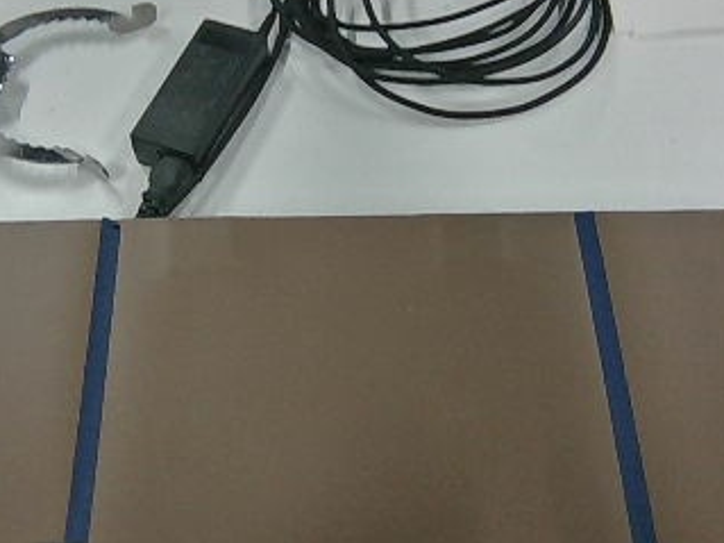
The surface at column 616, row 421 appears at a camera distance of 0.47 meters.
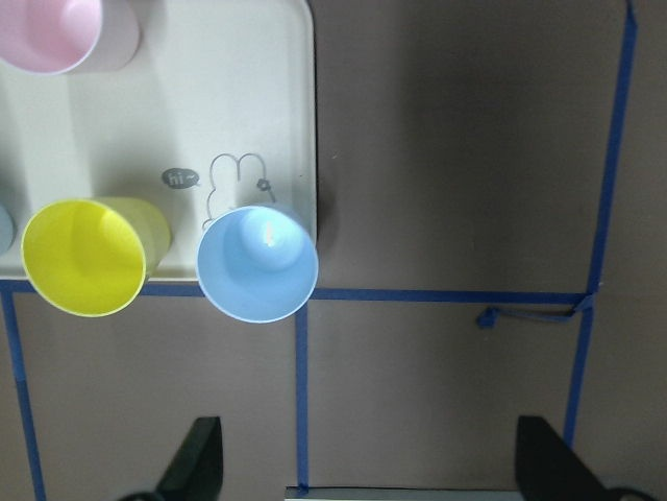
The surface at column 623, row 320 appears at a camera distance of 0.41 meters.
